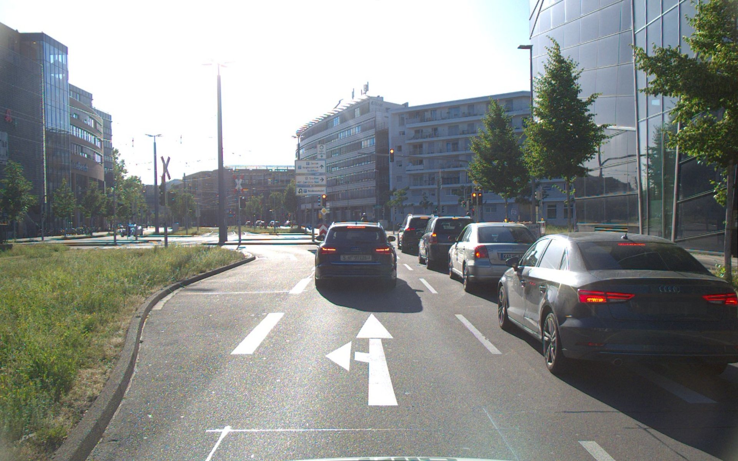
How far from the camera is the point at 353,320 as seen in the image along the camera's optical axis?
30.0ft

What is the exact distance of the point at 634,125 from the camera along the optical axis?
2710cm

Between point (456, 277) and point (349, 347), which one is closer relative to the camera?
point (349, 347)

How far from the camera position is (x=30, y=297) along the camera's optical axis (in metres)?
10.0

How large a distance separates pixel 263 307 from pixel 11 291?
15.9 feet

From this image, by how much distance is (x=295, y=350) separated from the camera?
7.22 m

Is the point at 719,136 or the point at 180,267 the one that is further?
the point at 180,267

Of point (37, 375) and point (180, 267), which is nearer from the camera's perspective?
point (37, 375)

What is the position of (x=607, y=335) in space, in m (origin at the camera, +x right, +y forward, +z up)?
(2.10, 5.61, -0.94)

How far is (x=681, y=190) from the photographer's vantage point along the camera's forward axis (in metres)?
23.2

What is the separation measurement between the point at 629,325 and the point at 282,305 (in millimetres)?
6658

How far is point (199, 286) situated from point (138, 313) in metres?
5.23

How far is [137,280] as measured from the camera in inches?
523

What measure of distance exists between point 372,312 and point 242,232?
34.8 meters

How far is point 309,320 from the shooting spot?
9351 mm

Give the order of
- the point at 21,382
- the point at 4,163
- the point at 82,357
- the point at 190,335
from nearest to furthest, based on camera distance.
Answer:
1. the point at 21,382
2. the point at 82,357
3. the point at 190,335
4. the point at 4,163

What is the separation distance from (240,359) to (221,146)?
39739 millimetres

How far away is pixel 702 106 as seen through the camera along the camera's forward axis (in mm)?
12017

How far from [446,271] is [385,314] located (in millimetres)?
8338

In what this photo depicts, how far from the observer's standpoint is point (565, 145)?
71.2 feet

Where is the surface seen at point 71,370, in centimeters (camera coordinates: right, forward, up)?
(-269, 550, -122)

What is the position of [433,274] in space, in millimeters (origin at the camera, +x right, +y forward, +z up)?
(1557, 16523, -1226)

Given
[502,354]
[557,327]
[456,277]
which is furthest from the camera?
[456,277]
